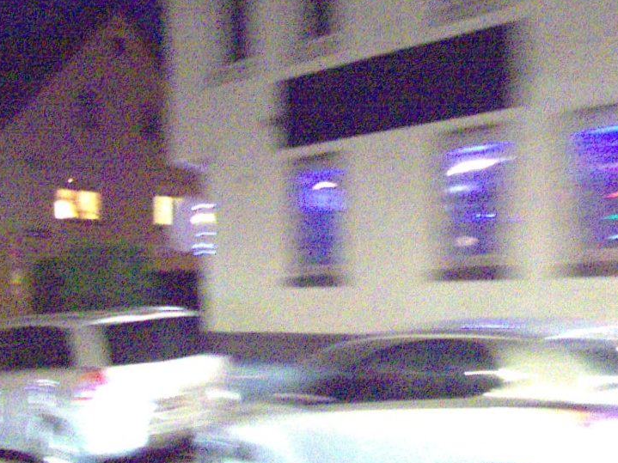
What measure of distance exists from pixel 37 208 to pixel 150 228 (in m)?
4.27

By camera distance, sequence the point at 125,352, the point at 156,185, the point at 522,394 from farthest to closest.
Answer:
the point at 156,185 → the point at 125,352 → the point at 522,394

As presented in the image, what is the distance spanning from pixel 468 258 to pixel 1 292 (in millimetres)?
20217

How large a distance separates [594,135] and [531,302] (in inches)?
77.3

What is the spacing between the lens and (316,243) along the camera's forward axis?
12464 millimetres

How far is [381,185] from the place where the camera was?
11.5 m

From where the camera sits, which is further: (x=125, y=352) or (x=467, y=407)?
(x=125, y=352)

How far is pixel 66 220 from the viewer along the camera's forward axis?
29.0 metres

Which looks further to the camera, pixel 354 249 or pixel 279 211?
pixel 279 211

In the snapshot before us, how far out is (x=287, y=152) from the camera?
1279 centimetres

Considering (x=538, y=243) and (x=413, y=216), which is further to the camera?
(x=413, y=216)

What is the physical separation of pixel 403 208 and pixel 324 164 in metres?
1.64

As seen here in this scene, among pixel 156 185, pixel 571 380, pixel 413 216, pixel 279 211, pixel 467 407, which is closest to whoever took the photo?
pixel 571 380

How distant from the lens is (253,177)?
13.3m

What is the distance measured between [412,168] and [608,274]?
3068mm

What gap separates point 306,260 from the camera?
12.5m

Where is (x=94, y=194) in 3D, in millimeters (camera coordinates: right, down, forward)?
(-7194, -1157, 29903)

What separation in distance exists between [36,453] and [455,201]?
5.61 meters

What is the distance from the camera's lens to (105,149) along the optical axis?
99.1 feet

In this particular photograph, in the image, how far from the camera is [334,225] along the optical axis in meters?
12.2

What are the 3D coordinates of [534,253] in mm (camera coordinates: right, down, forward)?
(2617, 250, 9806)

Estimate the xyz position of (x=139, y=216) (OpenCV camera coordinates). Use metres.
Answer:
(-5.92, -0.44, 30.92)

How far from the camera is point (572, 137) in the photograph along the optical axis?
9566mm
